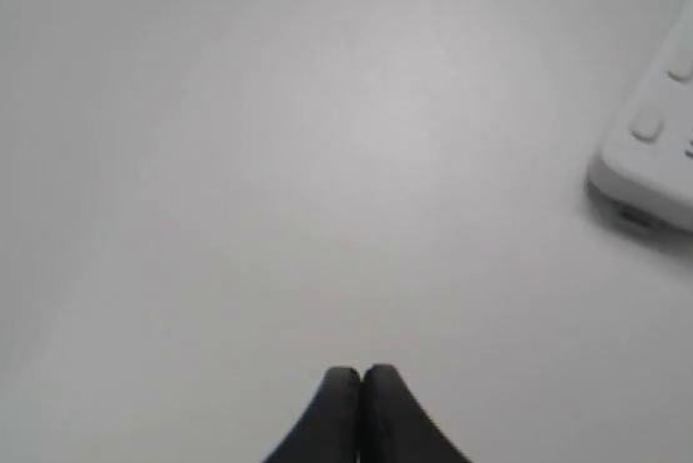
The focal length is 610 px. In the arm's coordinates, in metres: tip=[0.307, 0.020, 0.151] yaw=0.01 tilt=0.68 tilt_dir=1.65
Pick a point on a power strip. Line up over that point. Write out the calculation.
Power strip: pixel (691, 124)
Going straight down, the gripper lands at: (381, 459)
Error right in the image ≈ 0.152 m
Error up in the image ≈ 0.157 m
Image right, in the arm's axes = (cos(yaw), sin(yaw)) = (cos(0.01), sin(0.01)) = (1.000, 0.010)
Image up, in the arm's axes = (-sin(yaw), cos(yaw)) = (-0.010, 1.000)
Move = error right × image right + error up × image up = 0.152 × (1.000, 0.010) + 0.157 × (-0.010, 1.000) = (0.150, 0.159) m
New position = tip + move = (0.307, 0.020) + (0.150, 0.159) = (0.457, 0.179) m
Distance to move = √(0.150² + 0.159²) = 0.219 m
Lined up before the move (within 0.02 m)? 0.219 ≥ 0.02, so no
